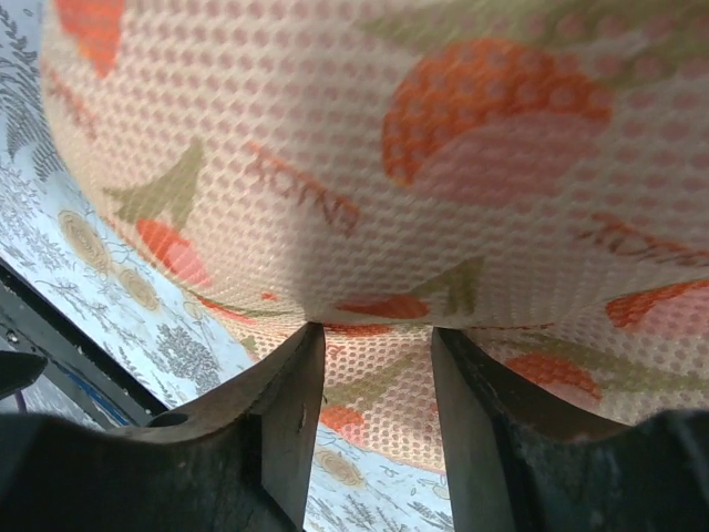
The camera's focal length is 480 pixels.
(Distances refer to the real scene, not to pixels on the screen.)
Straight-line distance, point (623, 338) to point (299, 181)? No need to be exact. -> About 8 centimetres apart.
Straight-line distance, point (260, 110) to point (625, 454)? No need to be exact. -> About 7 centimetres apart.
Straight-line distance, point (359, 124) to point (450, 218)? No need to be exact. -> About 2 centimetres apart.
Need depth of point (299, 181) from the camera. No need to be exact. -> It's about 8 centimetres away.
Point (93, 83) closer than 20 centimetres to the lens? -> yes
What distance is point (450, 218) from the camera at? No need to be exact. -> It's roughly 8 centimetres from the lens.
